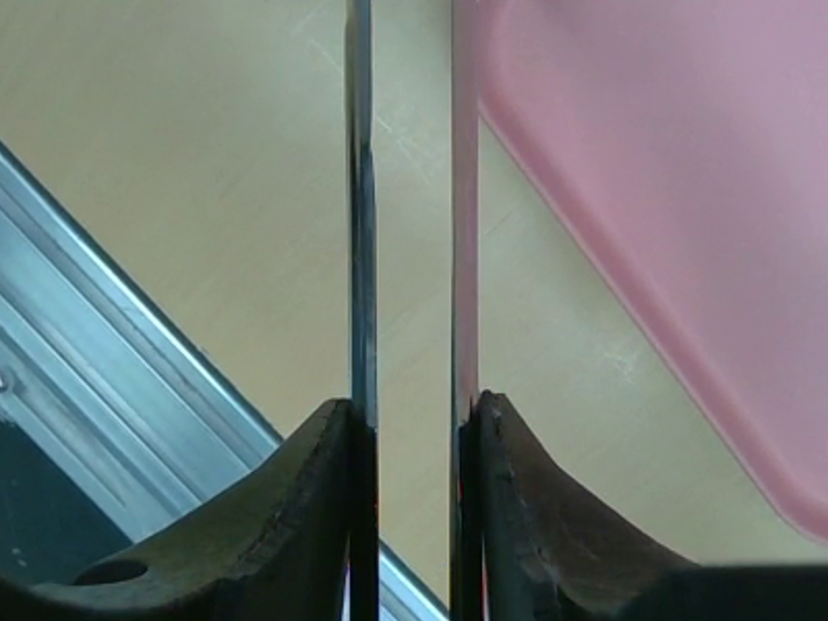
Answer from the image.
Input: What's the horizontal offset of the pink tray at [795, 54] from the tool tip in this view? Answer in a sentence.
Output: Seen from the wrist camera, the pink tray is offset from the fingertips by 101 mm right.
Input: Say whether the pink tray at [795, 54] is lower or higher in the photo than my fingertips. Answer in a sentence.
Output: In the photo, the pink tray at [795, 54] appears higher than the fingertips.
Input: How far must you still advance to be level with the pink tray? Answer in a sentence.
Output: Depth-wise, along the approach, the pink tray lies in front of the fingers by 115 mm.
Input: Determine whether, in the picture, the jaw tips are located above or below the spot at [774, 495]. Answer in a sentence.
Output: In the picture, the jaw tips are above the spot at [774, 495].
